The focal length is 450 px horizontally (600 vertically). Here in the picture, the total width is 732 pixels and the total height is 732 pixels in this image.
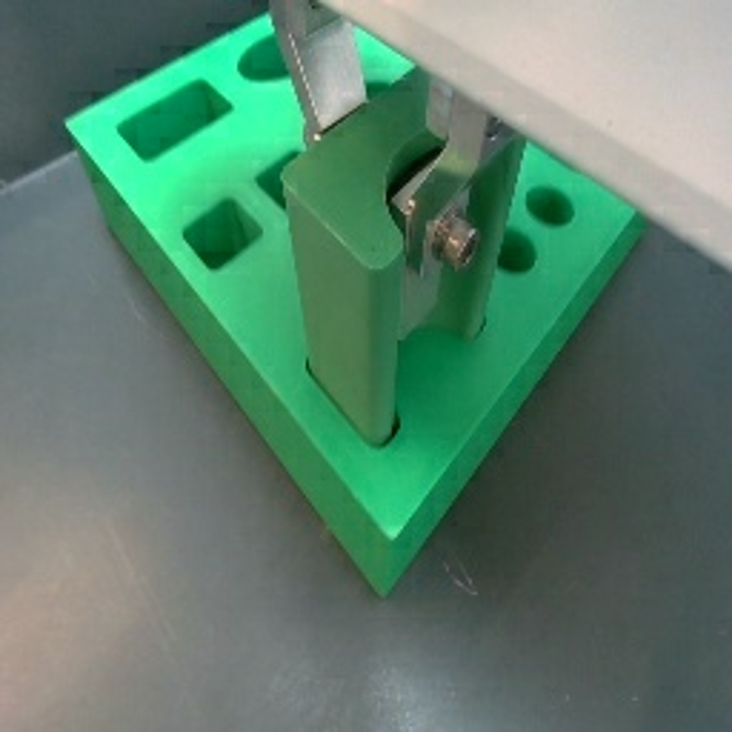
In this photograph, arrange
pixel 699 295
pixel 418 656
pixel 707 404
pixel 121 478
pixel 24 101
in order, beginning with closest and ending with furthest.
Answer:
pixel 418 656, pixel 121 478, pixel 707 404, pixel 699 295, pixel 24 101

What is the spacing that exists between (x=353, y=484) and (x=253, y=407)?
63 mm

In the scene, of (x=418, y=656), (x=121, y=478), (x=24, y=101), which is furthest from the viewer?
(x=24, y=101)

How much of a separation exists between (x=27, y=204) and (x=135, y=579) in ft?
0.672

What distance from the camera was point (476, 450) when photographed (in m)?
0.170

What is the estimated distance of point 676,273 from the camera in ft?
0.828

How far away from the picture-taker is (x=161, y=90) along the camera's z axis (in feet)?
0.793

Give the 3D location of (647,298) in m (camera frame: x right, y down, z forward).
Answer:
(0.159, -0.028, 0.243)

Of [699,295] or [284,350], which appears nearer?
[284,350]

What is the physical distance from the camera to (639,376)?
22.1cm

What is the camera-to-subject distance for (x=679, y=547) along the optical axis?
0.599 ft

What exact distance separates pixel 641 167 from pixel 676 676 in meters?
0.164

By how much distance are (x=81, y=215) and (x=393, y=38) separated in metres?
0.255

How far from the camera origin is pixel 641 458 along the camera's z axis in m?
0.200

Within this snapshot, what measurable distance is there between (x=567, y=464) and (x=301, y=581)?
4.81 inches

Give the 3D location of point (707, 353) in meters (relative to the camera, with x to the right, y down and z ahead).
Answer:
(0.180, -0.005, 0.228)

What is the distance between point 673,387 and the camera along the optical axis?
218 millimetres

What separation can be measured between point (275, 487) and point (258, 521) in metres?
0.013

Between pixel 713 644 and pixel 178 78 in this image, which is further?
pixel 178 78

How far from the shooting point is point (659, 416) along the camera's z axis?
0.210 m

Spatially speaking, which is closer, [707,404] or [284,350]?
[284,350]

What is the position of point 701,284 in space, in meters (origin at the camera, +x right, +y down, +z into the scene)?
(0.194, -0.034, 0.248)

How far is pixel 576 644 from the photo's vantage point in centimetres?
16.6
